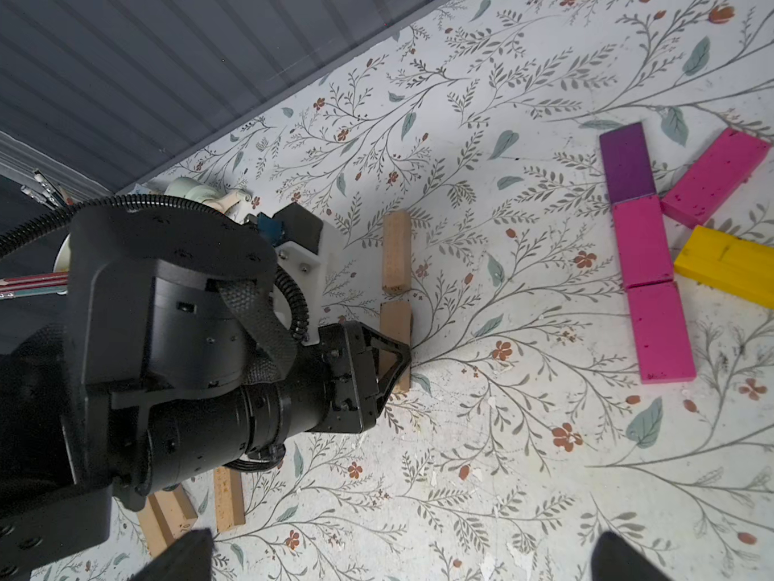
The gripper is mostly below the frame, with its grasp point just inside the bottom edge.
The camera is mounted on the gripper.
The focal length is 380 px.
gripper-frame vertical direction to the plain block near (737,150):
up
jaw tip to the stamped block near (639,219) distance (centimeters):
27.5
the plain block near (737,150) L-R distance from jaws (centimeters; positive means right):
22.0
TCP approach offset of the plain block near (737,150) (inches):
8.6
